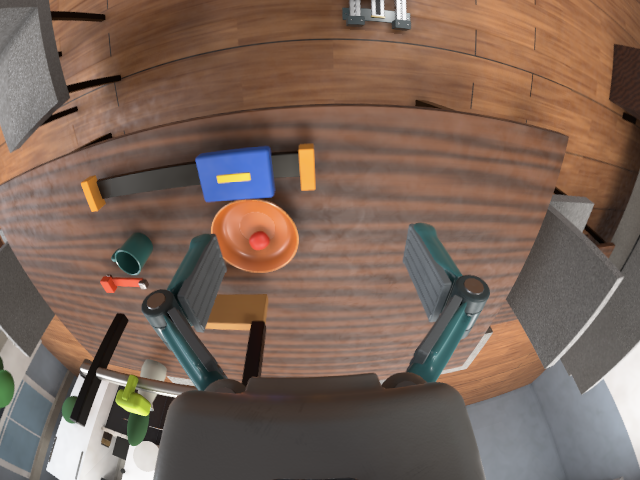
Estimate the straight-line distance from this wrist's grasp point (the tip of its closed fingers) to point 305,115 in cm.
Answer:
37.5

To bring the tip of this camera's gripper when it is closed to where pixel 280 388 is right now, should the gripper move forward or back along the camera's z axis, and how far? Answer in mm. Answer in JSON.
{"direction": "back", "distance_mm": 80}

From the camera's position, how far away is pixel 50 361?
270.8 centimetres

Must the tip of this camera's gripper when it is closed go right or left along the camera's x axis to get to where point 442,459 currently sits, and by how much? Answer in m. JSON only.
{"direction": "right", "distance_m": 0.027}

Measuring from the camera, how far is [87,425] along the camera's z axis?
6.590 ft

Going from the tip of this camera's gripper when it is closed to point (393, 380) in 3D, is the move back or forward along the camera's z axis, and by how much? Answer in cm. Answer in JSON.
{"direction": "back", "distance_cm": 7.2}

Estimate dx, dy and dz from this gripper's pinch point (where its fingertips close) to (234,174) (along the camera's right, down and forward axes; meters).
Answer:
(-0.139, -0.113, 0.288)

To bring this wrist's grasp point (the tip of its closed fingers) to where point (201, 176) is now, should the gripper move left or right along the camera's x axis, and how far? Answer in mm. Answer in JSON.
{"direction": "left", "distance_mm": 201}

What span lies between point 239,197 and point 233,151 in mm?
82

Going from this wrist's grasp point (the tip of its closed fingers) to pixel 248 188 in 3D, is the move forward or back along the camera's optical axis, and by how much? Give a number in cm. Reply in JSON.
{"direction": "forward", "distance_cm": 30.6}

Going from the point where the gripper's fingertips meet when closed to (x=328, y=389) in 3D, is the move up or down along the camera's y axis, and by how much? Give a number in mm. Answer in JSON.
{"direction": "down", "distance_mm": 31}

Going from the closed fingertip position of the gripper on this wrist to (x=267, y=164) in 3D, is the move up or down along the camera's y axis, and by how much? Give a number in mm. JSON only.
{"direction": "up", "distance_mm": 126}

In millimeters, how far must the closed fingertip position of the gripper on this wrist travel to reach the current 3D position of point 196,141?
435

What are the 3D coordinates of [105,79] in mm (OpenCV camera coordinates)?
(-991, -741, 802)

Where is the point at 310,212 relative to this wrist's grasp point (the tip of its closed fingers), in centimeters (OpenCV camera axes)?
(-1.6, -6.0, 41.6)

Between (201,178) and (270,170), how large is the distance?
123 mm

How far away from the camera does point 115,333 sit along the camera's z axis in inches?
18.32

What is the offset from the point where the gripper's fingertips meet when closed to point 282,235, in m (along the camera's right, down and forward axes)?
(-0.076, -0.013, 0.430)

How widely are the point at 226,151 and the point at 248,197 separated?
8.9cm

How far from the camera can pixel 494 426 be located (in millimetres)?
3319
